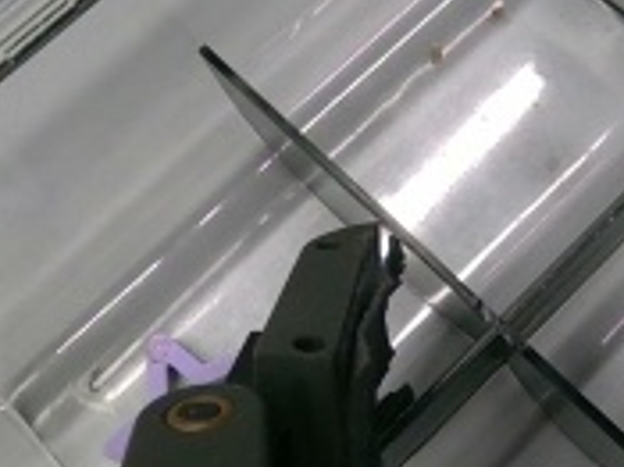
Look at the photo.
[request] Estimate the camera's range to the thin dark divider near column 294, row 133.
A) 0.08 metres B) 0.11 metres C) 0.05 metres
[reply] B
[request] What's the distance from my viewpoint to the spot at column 465, row 426?
A) 0.08 metres B) 0.11 metres
[reply] B
[request] Which is nearest the camera out of the spot at column 147, row 454 and the spot at column 504, row 322?
A) the spot at column 147, row 454 B) the spot at column 504, row 322
[reply] A
[request] Can you see whether the spot at column 433, row 447 or the spot at column 194, row 172 is farther from the camera?
A) the spot at column 194, row 172 B) the spot at column 433, row 447
[reply] A
